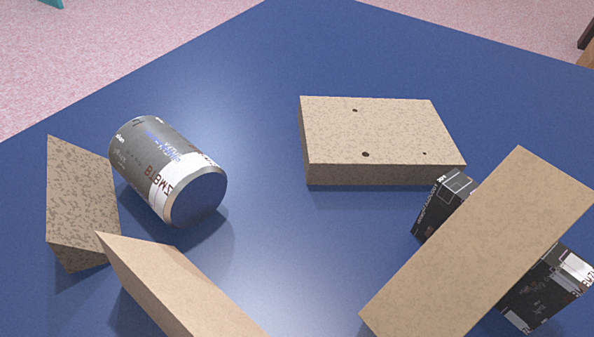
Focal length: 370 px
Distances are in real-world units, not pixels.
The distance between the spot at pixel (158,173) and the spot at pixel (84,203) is 8.6 cm.
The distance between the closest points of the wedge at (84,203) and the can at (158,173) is 1.8 cm.
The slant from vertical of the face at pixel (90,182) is 42 degrees.
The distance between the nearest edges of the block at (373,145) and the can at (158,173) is 9.3 cm.
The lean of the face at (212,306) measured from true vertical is 34 degrees.
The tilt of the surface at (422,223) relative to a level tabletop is 90 degrees.
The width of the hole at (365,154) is 0.9 cm.
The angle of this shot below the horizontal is 45 degrees.
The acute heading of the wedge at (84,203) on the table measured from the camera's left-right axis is 66 degrees.
